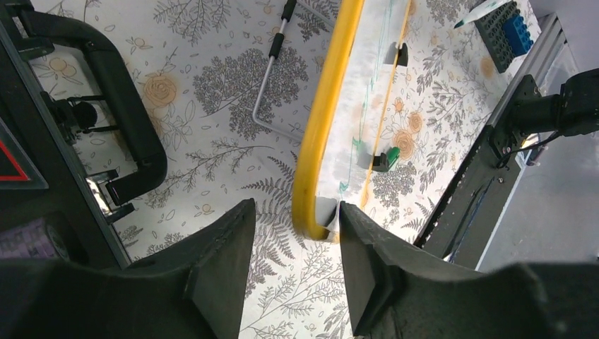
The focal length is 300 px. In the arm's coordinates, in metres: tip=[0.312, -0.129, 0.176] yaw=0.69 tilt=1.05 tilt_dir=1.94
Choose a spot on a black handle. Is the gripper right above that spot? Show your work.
Black handle: pixel (69, 32)
Where the gripper would land: (218, 206)
Offset right in the image ≈ -0.119 m
Offset up in the image ≈ 0.125 m
Image right, in the arm's axes = (cos(yaw), sin(yaw)) = (cos(0.69), sin(0.69)) = (0.771, 0.637)
Image up, in the arm's axes = (-sin(yaw), cos(yaw)) = (-0.637, 0.771)
Move = offset right * image right + offset up * image up = -0.119 * (0.771, 0.637) + 0.125 * (-0.637, 0.771) = (-0.171, 0.021) m
New position = tip + move = (0.312, -0.129) + (-0.171, 0.021) = (0.141, -0.108) m
Distance to move = sqrt((-0.171)^2 + 0.021^2) = 0.172 m
Lined up (within 0.02 m)? 0.172 >= 0.02, so no
